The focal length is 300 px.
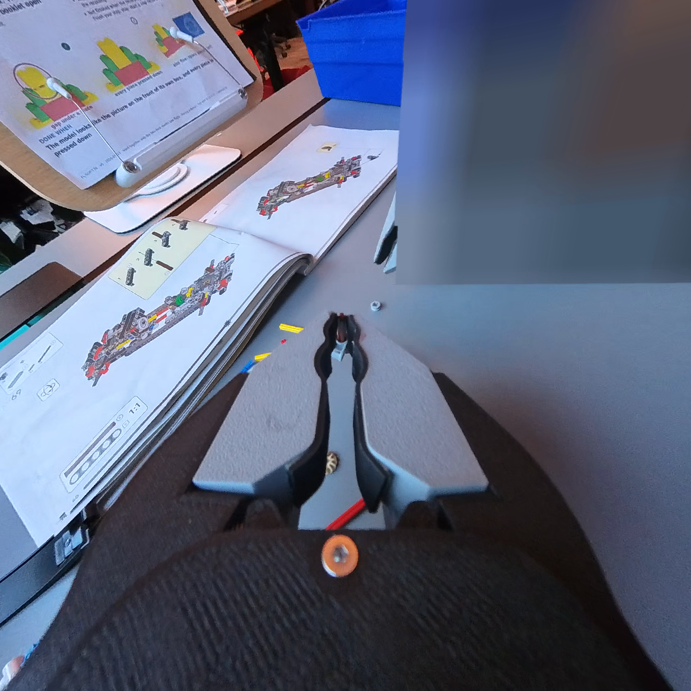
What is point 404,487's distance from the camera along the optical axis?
2.60 inches

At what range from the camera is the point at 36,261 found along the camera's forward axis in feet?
1.334

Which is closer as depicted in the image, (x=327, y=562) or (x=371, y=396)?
(x=327, y=562)

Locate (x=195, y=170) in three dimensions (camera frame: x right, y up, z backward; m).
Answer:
(-0.237, 0.273, -0.473)

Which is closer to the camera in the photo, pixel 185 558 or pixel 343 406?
pixel 185 558

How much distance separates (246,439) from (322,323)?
59 mm

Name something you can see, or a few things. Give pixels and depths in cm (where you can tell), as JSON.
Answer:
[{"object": "blue bin", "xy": [353, 50], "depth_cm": 43.9}, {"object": "stand", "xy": [21, 173], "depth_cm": 27.5}, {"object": "thin dark red-brown axle", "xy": [341, 329]}]

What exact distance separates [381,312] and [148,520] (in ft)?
0.640

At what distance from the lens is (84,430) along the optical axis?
0.213 meters

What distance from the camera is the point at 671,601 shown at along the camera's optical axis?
11.8 centimetres

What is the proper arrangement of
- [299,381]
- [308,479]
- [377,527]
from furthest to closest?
1. [377,527]
2. [299,381]
3. [308,479]

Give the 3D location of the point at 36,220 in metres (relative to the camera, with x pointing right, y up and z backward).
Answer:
(-1.829, 0.730, -1.773)

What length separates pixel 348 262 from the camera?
0.274 metres

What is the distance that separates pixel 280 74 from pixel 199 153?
216.7cm

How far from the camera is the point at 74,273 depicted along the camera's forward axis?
14.38 inches

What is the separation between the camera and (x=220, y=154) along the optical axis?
1.599 feet

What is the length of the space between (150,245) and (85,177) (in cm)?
8.7

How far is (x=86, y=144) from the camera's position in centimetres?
30.3
